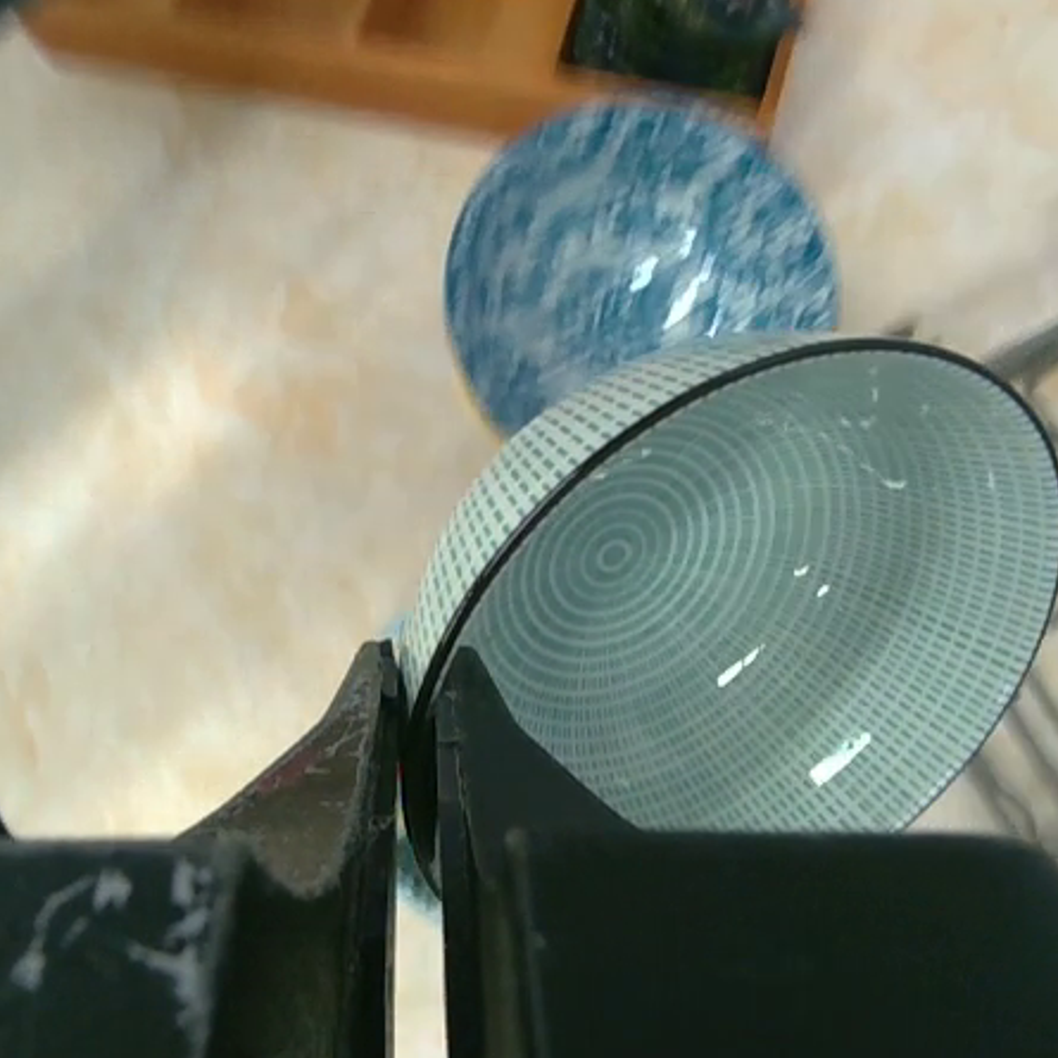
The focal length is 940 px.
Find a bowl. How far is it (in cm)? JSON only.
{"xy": [628, 231], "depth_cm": 31.1}
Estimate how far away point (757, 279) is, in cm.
29.5
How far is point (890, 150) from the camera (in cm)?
39.0
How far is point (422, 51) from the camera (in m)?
0.426
